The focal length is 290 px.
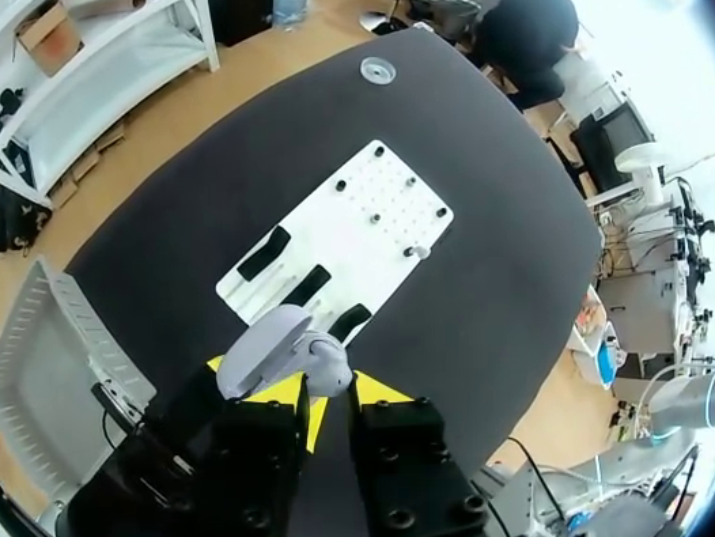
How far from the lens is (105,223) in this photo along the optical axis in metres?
0.280

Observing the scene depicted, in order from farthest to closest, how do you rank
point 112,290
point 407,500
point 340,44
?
1. point 340,44
2. point 112,290
3. point 407,500

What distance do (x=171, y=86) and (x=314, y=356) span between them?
5.430 feet

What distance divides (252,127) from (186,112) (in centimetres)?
110.7

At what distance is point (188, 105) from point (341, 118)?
1183mm

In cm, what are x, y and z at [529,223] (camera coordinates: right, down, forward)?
(31.1, -8.1, 44.9)

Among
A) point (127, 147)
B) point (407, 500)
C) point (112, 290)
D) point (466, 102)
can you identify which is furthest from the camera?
point (127, 147)

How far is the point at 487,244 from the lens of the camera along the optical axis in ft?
1.357

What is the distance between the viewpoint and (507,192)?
17.51 inches

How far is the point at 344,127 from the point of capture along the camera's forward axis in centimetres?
38.3

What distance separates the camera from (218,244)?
0.318 m

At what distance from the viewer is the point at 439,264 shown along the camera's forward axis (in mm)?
386

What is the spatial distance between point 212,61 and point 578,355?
2.628m

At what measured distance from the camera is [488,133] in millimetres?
458

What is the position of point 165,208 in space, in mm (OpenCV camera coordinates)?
(-247, -79, 306)

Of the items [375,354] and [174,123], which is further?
[174,123]

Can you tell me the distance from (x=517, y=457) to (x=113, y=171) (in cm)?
258.9

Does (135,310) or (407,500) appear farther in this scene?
(135,310)

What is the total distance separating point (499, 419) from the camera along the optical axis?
1.250 feet

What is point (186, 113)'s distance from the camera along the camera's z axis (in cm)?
104.6

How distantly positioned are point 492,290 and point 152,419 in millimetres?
434

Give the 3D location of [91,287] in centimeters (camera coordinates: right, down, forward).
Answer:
(-35.6, 2.5, 26.3)

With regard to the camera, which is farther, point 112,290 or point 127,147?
point 127,147
